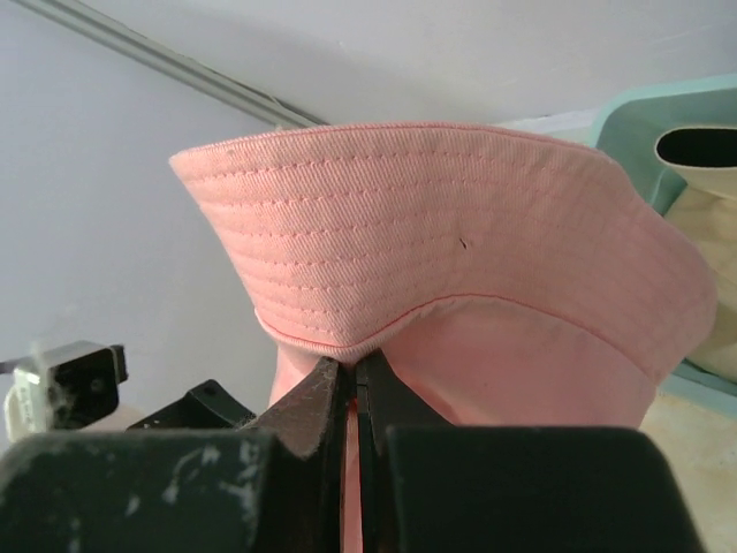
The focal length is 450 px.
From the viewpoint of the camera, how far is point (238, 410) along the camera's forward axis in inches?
10.83

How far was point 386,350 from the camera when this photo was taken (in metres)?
0.13

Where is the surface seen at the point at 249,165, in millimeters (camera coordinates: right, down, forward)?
(-26, -25, 99)

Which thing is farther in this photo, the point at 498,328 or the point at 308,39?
the point at 308,39

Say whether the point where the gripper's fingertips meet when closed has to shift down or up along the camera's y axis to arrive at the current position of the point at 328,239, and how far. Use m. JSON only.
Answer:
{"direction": "up", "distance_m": 0.030}

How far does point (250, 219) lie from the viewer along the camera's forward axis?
0.354 ft

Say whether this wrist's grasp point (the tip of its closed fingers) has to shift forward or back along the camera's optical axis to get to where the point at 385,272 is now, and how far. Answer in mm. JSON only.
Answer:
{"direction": "back", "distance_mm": 34}

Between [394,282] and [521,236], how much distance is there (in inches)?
1.57

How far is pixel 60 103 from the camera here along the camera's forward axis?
2.035 feet

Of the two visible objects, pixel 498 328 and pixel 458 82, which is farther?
pixel 458 82

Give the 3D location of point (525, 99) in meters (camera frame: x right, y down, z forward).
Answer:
(0.194, -0.223, 0.554)

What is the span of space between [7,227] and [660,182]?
782mm

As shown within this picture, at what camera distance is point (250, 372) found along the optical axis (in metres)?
0.84

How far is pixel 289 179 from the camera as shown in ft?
0.32

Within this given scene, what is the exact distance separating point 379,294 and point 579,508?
88mm

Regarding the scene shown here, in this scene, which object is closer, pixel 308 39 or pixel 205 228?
pixel 308 39

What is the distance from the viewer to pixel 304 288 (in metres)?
0.12

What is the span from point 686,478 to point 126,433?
0.48 meters

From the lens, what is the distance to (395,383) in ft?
0.33

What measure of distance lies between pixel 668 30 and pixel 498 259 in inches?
15.42

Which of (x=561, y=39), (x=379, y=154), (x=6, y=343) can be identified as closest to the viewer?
(x=379, y=154)

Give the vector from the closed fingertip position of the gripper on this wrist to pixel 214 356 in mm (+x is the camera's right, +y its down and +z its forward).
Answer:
(-268, 114, 647)

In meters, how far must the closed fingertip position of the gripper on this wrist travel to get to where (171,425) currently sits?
0.17

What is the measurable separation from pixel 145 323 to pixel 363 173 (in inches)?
28.59

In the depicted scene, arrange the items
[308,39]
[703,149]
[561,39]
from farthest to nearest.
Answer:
[308,39] > [561,39] > [703,149]

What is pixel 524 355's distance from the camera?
14.9cm

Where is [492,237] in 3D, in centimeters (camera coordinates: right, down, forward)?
(3.4, -1.2, 12.5)
